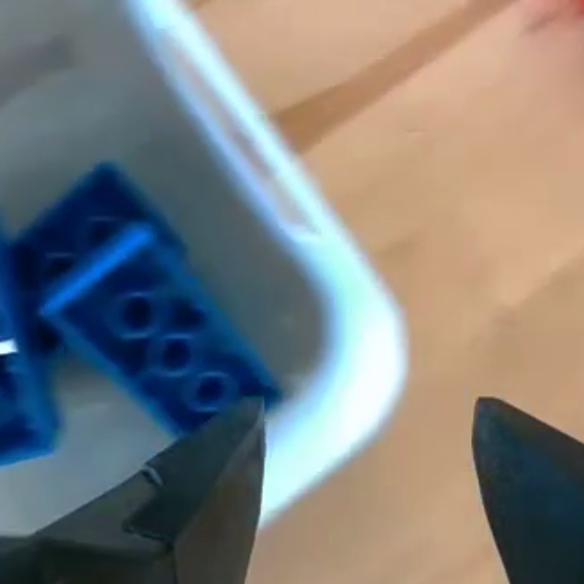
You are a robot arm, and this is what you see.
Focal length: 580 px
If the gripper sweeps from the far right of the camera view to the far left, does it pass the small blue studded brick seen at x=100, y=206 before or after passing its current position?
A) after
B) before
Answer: A
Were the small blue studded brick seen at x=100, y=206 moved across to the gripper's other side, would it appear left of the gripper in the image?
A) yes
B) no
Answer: B
